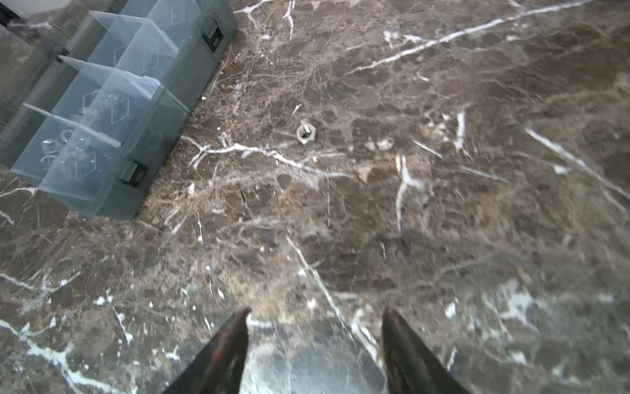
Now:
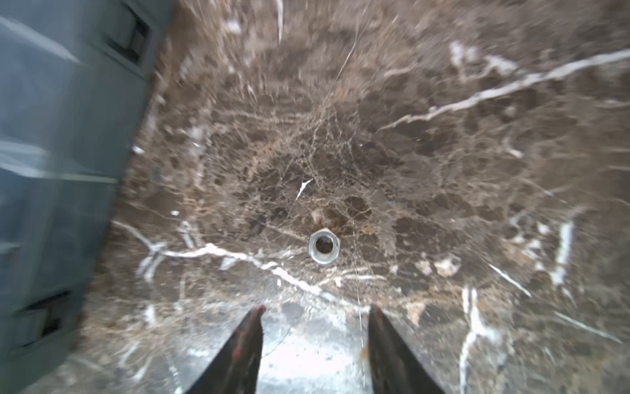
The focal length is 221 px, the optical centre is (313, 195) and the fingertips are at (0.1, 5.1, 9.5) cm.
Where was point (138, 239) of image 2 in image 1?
[193, 145]
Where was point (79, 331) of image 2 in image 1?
[144, 202]
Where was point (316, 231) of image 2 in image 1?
[300, 127]
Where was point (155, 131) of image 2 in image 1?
[214, 88]
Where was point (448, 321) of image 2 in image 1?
[387, 177]
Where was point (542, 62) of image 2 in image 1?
[436, 35]
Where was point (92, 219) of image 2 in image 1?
[171, 129]
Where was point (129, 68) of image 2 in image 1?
[209, 52]
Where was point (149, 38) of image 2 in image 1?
[221, 41]
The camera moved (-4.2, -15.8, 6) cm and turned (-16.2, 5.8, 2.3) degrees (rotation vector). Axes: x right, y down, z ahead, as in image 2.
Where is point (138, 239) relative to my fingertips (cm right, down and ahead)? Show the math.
In image 1: (193, 145)
Lens distortion: small
Without the rotation = (193, 145) rotated by (16.2, -5.8, -2.3) degrees = (142, 73)
Parallax in y = 73 - 239 = -166 px
Pixels from centre = 73 - 195 = -122 px
Depth = (focal length · move down - pixels from centre · move ahead) / parallax = (221 · (-15.8) - (-122) · 6) / (-166) = (-3491.8 - (-732)) / (-166) = -2759.8 / (-166) = 16.6 cm
Right of the camera ≈ -13.2 cm
Down from the camera ≈ 3.1 cm
From the fingertips = (right, down, depth) - fingertips = (-13.2, 3.1, 16.6) - (0.1, 5.1, 9.5) = (-13.3, -2.0, 7.1) cm
Between the fingers? no
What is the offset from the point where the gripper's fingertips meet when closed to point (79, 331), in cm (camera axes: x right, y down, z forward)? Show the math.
In image 1: (144, 202)
Lens distortion: small
Without the rotation = (144, 202) rotated by (16.2, -5.8, -2.3) degrees = (99, 144)
Parallax in y = 144 - 331 = -187 px
Pixels from centre = 144 - 195 = -51 px
Depth = (focal length · move down - pixels from centre · move ahead) / parallax = (221 · (-15.8) - (-51) · 6) / (-187) = (-3491.8 - (-306)) / (-187) = -3185.8 / (-187) = 17.0 cm
Right of the camera ≈ -18.1 cm
Down from the camera ≈ 9.8 cm
From the fingertips = (right, down, depth) - fingertips = (-18.1, 9.8, 17.0) - (0.1, 5.1, 9.5) = (-18.2, 4.7, 7.5) cm
Between the fingers? no
